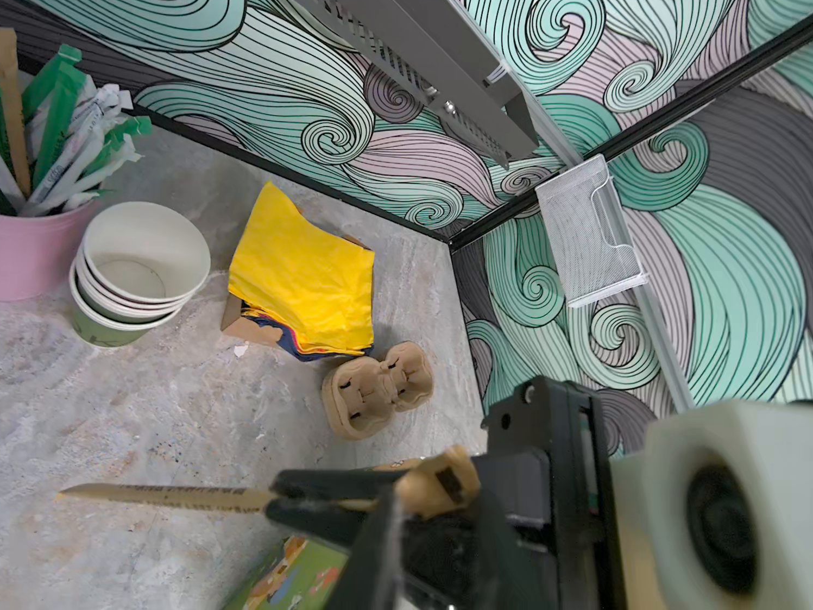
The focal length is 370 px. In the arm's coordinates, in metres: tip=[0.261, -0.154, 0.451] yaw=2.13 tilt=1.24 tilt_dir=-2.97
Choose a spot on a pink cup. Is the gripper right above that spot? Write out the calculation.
Pink cup: at (26, 264)
Going straight down, the gripper lands at: (94, 543)
Offset right in the image ≈ -0.139 m
Offset up in the image ≈ 0.186 m
Image right, in the arm's axes = (cos(yaw), sin(yaw)) = (cos(2.13), sin(2.13)) = (-0.531, 0.848)
Image up, in the arm's axes = (-sin(yaw), cos(yaw)) = (-0.848, -0.531)
Move = offset right · image right + offset up · image up = -0.139 · (-0.531, 0.848) + 0.186 · (-0.848, -0.531) = (-0.084, -0.217) m
Target = tip + move = (0.261, -0.154) + (-0.084, -0.217) = (0.177, -0.371) m
Length of the move = √((-0.084)² + (-0.217)²) = 0.233 m
Lined up (within 0.02 m)? 0.233 ≥ 0.02, so no
